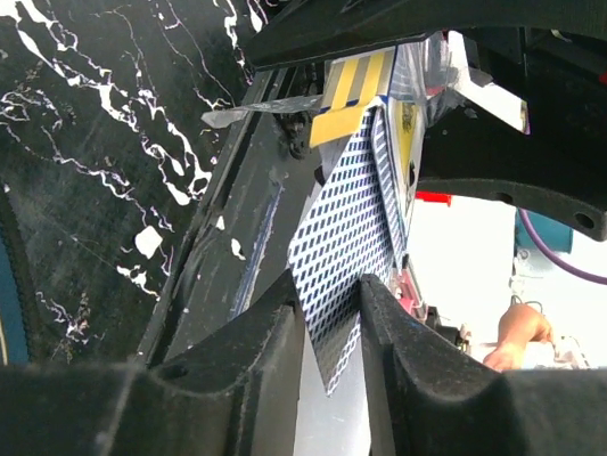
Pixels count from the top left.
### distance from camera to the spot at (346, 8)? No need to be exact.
That's 0.16 meters.

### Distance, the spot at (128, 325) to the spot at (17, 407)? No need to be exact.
0.29 meters or so.

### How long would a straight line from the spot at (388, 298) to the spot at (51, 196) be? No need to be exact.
Estimated: 0.20 meters.

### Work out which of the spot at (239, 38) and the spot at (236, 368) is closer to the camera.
That's the spot at (236, 368).

